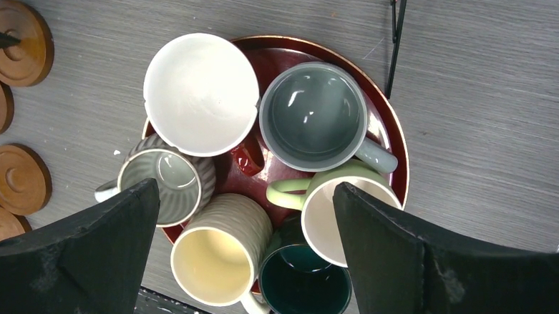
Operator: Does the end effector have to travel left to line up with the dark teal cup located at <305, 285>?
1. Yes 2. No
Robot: 2
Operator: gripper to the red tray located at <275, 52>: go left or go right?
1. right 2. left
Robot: 1
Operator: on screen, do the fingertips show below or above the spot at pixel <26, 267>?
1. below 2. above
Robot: 2
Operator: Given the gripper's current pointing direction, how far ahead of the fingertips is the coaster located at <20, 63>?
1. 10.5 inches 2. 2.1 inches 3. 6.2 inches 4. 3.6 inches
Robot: 1
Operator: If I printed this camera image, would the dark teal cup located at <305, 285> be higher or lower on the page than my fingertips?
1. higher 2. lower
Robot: 2
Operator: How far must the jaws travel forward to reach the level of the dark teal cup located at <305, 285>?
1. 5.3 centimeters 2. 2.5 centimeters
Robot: 2
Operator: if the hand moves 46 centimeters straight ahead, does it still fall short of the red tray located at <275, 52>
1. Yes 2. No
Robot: 2
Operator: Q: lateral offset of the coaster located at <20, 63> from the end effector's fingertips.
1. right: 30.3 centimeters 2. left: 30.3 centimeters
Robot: 2
